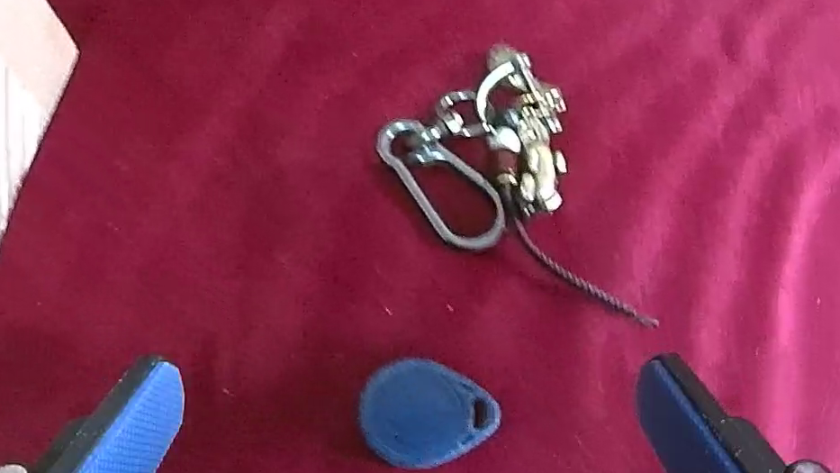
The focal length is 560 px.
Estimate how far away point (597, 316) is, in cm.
13.9
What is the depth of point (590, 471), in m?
0.121
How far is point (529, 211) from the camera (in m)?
0.147
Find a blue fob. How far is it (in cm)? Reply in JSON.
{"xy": [424, 426], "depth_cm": 12.2}
